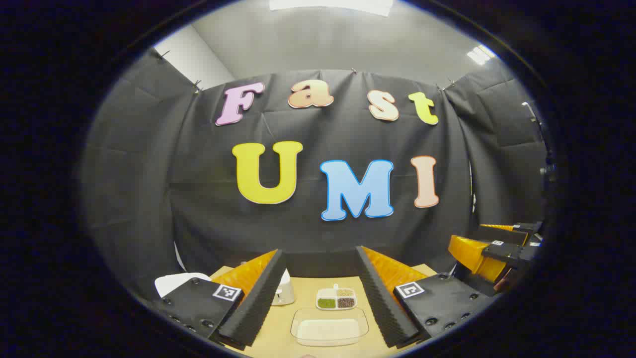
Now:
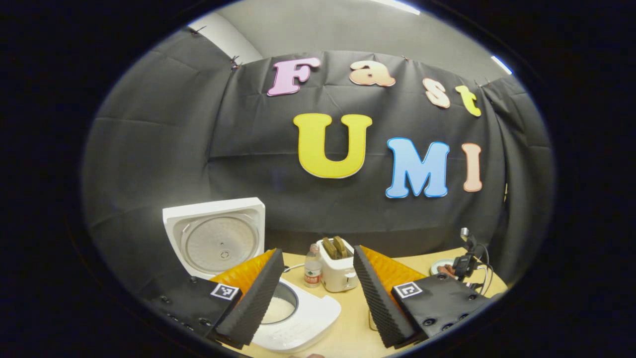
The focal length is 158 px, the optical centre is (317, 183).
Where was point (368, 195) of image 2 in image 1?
[305, 218]
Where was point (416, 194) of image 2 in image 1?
[355, 215]
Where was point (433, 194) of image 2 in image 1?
[376, 214]
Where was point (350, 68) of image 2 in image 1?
[291, 90]
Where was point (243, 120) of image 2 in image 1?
[196, 149]
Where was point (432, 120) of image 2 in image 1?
[375, 136]
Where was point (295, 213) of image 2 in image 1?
[239, 235]
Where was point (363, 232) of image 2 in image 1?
[302, 253]
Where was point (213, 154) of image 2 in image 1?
[172, 181]
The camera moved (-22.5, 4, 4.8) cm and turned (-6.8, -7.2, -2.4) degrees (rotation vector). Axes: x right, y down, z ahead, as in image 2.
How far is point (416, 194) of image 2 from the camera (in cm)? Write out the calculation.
Same point in image 1: (355, 215)
Lens distortion: too large to triangulate
Depth ~ 69.3 cm
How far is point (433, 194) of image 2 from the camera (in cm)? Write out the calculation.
Same point in image 1: (376, 214)
Lens distortion: too large to triangulate
Depth ~ 67.8 cm
